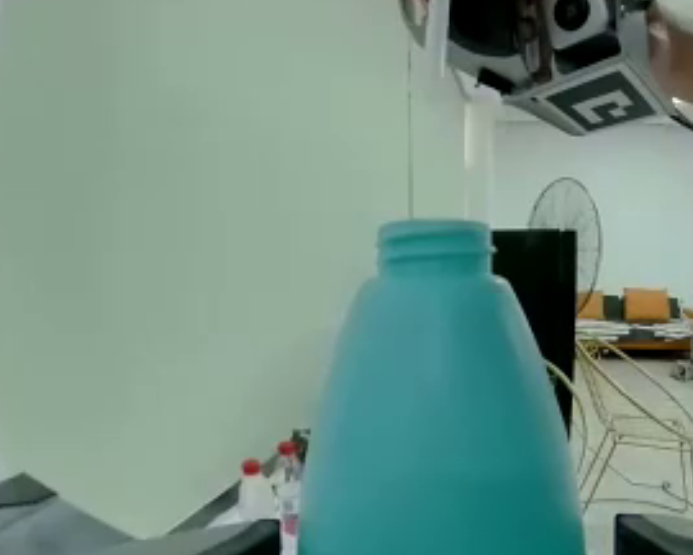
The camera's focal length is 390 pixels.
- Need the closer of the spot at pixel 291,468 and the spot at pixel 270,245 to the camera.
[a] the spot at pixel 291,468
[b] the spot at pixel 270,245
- [a]
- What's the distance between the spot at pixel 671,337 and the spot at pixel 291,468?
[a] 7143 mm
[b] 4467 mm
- [b]
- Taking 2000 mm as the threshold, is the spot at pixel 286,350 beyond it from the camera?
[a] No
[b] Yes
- [a]
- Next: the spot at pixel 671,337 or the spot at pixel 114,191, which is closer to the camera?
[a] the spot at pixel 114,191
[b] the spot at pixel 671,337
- [a]
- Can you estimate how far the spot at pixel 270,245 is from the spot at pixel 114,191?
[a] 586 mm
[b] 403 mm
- [b]
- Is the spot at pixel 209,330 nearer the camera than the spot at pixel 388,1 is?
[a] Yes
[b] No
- [a]
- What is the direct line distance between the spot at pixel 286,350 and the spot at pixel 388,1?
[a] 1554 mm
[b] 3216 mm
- [a]
